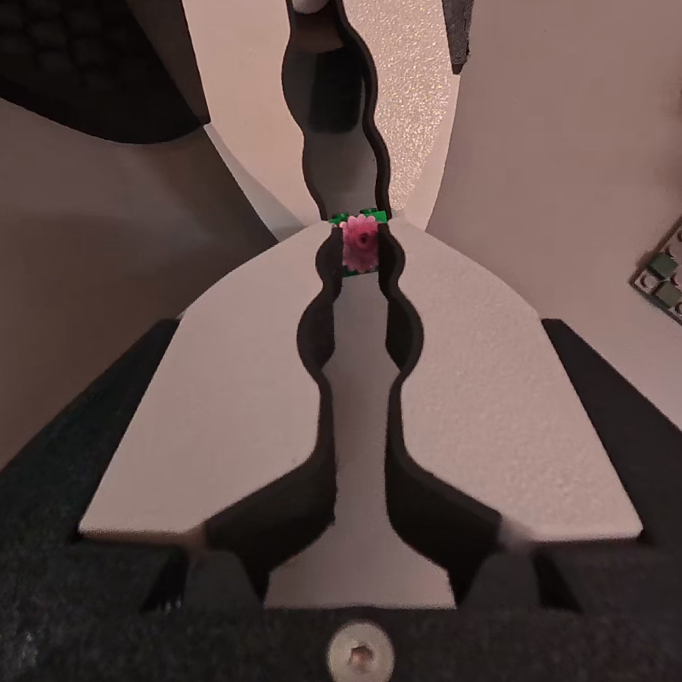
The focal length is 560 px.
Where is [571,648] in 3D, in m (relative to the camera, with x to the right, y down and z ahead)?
(0.021, 0.027, 0.054)

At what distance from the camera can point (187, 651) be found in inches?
2.16

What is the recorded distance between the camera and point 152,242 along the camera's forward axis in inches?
9.28

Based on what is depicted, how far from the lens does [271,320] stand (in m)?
0.096

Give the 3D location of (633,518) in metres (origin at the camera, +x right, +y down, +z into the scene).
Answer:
(0.034, 0.020, 0.067)

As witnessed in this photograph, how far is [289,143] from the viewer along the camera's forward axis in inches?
5.75

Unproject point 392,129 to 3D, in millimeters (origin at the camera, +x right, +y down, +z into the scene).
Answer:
(14, -59, 145)

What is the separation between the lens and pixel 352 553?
8.75 inches

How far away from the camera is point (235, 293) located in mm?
102

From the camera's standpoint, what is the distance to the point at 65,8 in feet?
0.736

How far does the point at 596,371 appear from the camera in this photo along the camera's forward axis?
85 millimetres

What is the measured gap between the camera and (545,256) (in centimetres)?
22.2
